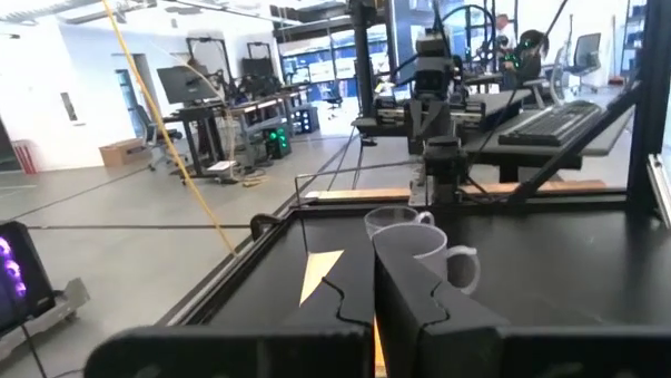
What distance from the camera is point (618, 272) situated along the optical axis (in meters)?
0.51

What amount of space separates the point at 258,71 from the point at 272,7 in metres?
1.04

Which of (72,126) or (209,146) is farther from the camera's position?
(72,126)

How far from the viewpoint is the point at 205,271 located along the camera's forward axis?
8.166 feet

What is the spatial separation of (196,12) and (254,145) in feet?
7.00

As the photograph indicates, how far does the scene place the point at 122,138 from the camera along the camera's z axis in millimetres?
5969

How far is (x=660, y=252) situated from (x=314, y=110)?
208.71 inches

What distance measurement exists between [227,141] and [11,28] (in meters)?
3.61

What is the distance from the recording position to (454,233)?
0.69m

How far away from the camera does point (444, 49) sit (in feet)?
1.98

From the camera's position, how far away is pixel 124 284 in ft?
8.04

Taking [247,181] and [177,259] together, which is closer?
[177,259]

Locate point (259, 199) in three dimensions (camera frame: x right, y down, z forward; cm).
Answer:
(-78.7, 10.4, 375.1)

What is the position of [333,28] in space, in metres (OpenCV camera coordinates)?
(-0.035, -2.330, 5.232)

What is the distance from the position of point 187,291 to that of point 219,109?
288.6 centimetres

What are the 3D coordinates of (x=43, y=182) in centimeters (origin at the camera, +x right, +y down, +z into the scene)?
(-435.7, -10.0, 535.9)

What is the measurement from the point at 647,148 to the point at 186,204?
157.80 inches

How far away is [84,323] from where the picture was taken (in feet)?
6.85

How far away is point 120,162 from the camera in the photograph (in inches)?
225.98

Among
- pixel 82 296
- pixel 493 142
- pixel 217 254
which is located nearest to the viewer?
pixel 493 142

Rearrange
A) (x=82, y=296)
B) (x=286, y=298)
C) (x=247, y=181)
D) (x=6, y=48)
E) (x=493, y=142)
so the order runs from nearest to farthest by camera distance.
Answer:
1. (x=286, y=298)
2. (x=493, y=142)
3. (x=82, y=296)
4. (x=247, y=181)
5. (x=6, y=48)

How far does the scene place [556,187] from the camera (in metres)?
0.81
